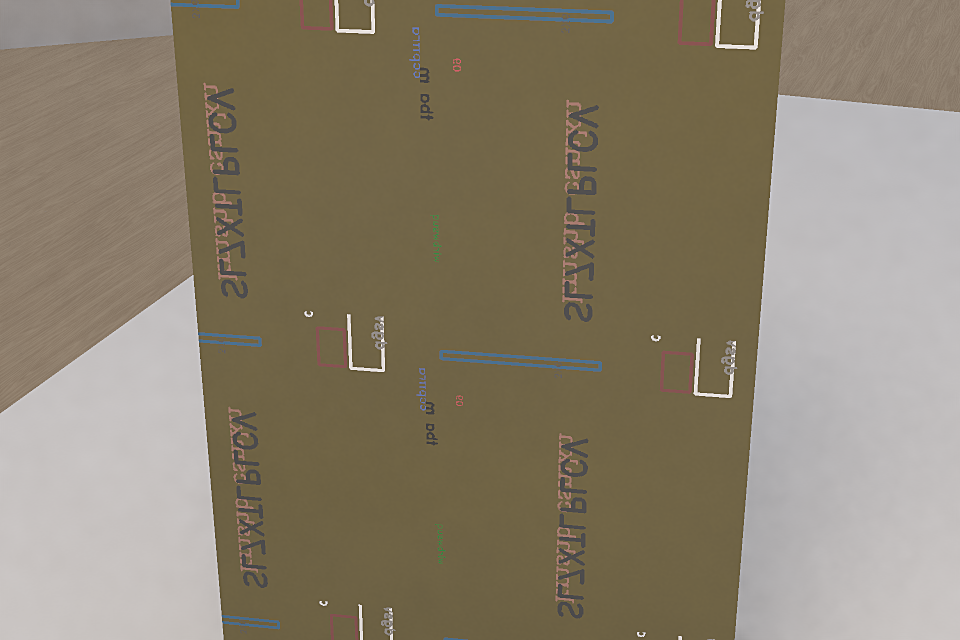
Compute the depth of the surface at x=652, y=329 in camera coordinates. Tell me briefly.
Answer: The surface at x=652, y=329 sits about 25.8 cm away.
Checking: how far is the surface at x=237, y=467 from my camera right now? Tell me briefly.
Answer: The camera is 28.3 cm from the surface at x=237, y=467.
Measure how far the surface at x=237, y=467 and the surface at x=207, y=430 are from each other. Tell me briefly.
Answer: Roughly 0.9 cm in a straight line.
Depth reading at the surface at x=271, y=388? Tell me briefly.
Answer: Depth: 27.5 cm.
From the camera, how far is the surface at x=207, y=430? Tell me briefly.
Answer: Around 28.1 cm.
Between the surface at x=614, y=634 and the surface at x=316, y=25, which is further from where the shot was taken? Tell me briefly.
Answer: Looks like the surface at x=614, y=634.
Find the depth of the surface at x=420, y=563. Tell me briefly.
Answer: Somewhere near 28.5 cm.
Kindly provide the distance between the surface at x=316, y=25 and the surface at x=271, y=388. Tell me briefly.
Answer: Just about 6.6 cm.
